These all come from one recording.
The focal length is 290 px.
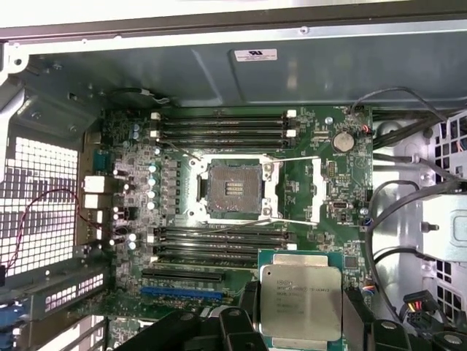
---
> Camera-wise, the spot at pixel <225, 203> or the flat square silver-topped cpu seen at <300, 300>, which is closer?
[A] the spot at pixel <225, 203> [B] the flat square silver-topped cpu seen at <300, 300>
[B]
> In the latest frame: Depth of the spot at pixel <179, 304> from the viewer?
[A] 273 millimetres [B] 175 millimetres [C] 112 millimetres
[A]
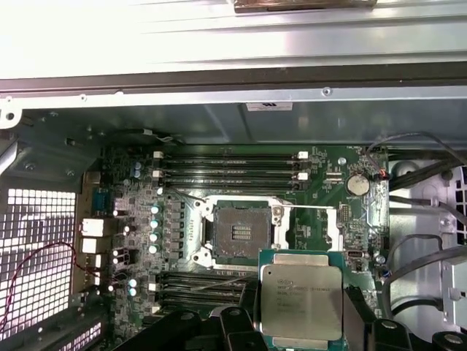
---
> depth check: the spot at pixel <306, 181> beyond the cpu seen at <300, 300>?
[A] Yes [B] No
[A]
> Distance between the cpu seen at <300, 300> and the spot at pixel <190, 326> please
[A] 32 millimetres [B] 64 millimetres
[B]
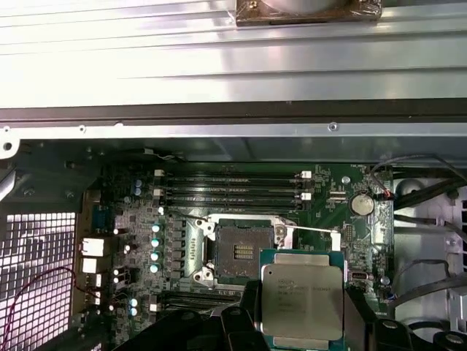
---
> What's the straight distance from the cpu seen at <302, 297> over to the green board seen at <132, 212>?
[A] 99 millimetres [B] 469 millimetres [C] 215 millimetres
[C]
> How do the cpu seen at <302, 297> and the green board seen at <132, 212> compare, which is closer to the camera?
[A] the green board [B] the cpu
[B]
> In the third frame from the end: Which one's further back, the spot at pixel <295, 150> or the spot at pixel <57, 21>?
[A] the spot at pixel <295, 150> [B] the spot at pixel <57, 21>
[A]
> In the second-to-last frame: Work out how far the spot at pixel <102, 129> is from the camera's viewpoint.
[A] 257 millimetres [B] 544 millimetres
[A]
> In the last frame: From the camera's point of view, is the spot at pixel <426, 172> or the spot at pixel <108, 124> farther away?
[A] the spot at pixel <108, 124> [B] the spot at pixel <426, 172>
[B]
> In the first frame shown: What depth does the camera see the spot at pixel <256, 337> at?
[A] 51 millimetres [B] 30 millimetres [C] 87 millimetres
[C]
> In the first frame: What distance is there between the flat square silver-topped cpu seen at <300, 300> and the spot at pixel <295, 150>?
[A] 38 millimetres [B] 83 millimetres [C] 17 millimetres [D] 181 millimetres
[D]
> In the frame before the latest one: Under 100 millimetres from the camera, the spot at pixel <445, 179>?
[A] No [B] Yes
[A]
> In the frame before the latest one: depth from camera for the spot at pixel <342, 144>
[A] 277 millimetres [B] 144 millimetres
[A]
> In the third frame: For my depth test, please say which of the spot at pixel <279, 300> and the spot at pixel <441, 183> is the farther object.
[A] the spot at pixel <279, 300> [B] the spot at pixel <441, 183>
[B]
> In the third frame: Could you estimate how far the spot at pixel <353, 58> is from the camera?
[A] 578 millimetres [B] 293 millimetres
[B]
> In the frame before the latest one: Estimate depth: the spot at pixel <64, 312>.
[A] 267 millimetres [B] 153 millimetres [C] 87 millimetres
[A]
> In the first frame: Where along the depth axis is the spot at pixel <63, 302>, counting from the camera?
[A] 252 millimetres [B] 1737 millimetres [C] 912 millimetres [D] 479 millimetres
[A]
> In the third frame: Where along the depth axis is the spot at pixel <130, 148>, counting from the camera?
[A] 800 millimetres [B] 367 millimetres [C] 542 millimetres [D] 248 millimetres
[D]
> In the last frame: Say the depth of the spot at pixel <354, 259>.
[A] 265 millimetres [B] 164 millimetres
[A]
